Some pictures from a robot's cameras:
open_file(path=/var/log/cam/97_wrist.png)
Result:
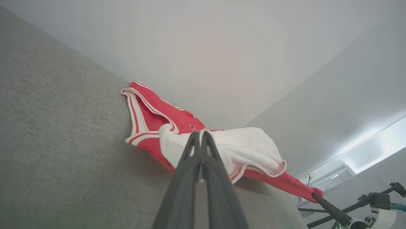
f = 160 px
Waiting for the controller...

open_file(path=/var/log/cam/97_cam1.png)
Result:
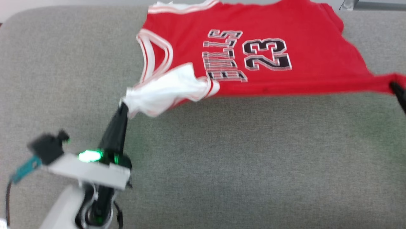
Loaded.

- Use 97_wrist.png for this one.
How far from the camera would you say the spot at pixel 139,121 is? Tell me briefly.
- Roughly 23.8 centimeters.
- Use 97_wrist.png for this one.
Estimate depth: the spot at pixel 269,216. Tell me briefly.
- Around 33.0 centimeters.
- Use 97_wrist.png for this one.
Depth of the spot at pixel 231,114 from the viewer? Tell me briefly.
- Looks like 68.1 centimeters.
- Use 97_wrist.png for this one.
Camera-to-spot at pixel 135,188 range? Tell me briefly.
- The spot at pixel 135,188 sits about 16.7 centimeters away.
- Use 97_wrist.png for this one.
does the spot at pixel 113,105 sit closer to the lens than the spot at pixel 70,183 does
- no
